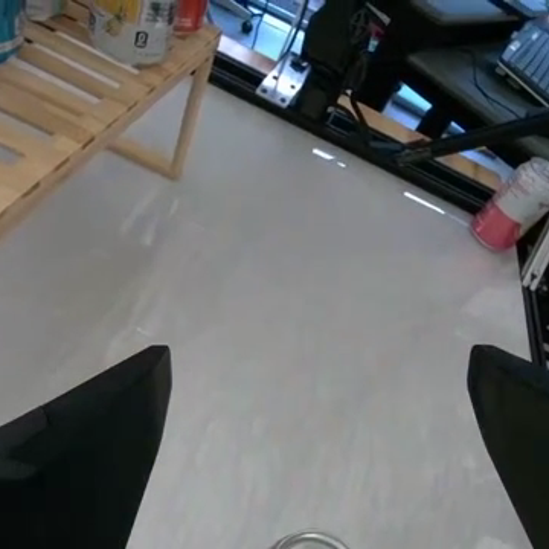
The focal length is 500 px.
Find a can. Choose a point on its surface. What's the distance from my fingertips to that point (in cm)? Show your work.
Where the fingertips would meet: pixel (315, 365), depth ≈ 11.0 cm
Can: pixel (131, 23), depth ≈ 32.5 cm
Forward = object depth − fingertip depth = 32.5 − 11.0 = 21.5 cm
Right of the fingertips ≈ -10.1 cm
Down from the fingertips ≈ -18.9 cm
Straight-line distance = √(forward² + right² + down²) = √(21.5² + (-10.1)² + (-18.9)²) = 30.4 cm
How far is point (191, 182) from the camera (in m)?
0.558
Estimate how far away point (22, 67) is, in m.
0.332
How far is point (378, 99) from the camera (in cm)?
99.2
